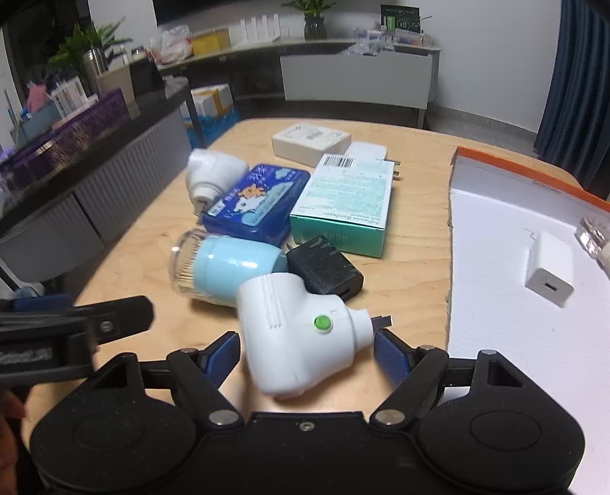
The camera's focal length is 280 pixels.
Prompt: What is the distance between the camera and the green button located at <323, 323>?
Response: 12.8 cm

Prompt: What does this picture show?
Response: A black gripper is at a wooden table holding small boxes, chargers, a toothpick container and white plastic devices, with a white tray on the right and a room with desks and plants behind.

Prompt: Where along the depth axis is the toothpick jar located at <229, 269>, counting from the camera?
Response: 15.7 cm

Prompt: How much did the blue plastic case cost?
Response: The photo doesn't show what the blue case cost, so I can't tell.

Prompt: Report the depth value at the orange-rimmed tray located at <496, 289>.
Response: 17.6 cm

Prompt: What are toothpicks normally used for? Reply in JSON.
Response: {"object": "toothpicks", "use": "cleaning food from between the teeth"}

